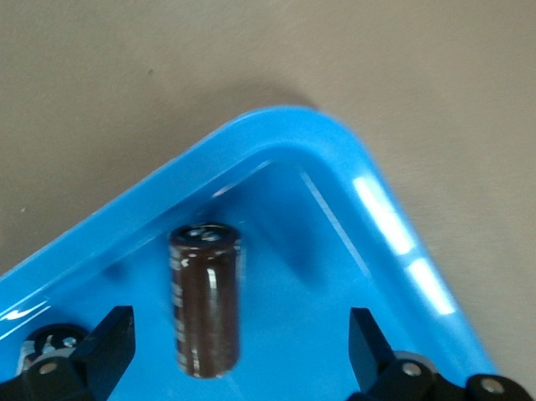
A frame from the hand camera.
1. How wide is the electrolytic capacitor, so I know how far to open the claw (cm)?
2.7cm
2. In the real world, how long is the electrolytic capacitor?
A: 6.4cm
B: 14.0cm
A
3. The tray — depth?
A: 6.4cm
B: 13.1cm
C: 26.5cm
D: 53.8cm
B
